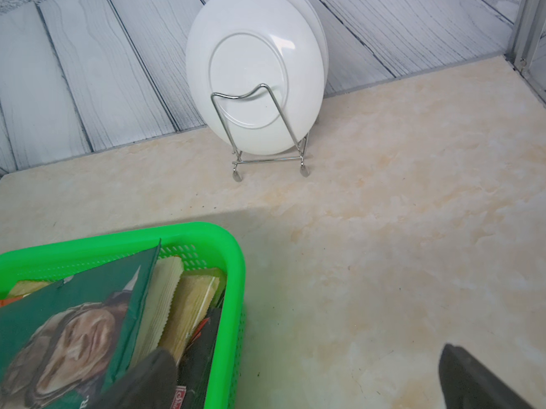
- Relative to the claw's center line in the wrist camera, how far up or down is the dark green bag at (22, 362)?
a. down: 5 inches
b. up: 5 inches
- a.
- What distance is the bright green basket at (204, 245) from the robot's fingertips?
a. 3 inches
b. 5 inches
c. 8 inches
d. 13 inches
- c.
- how far do I still have to push forward to be even with the dark green bag
a. 2 inches
b. 3 inches
- b.
- Tell me whether the dark green bag is left or right of the end effector.
a. left
b. right
- a.
